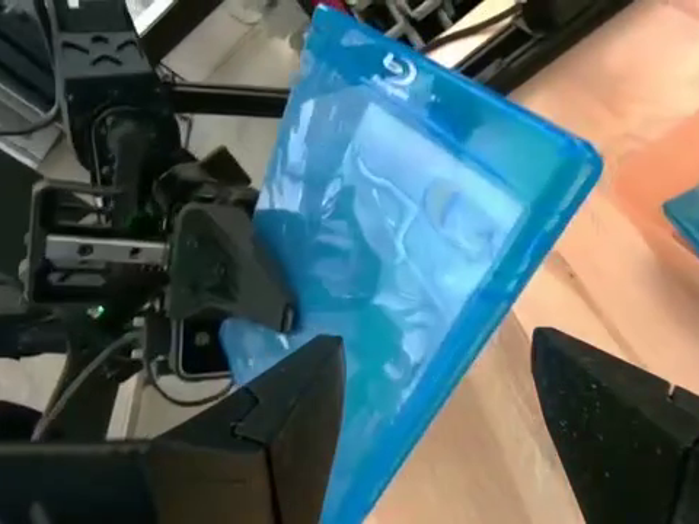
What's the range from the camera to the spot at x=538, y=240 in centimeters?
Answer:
10.8 centimeters
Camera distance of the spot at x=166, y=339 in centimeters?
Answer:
26.7 centimeters
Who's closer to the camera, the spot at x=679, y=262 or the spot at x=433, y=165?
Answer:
the spot at x=433, y=165
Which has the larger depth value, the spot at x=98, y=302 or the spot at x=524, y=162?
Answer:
the spot at x=98, y=302
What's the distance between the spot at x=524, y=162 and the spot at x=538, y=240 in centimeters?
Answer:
1.9 centimeters
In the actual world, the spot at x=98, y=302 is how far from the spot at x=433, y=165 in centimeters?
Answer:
18.9 centimeters
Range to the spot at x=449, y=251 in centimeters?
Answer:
12.8 centimeters
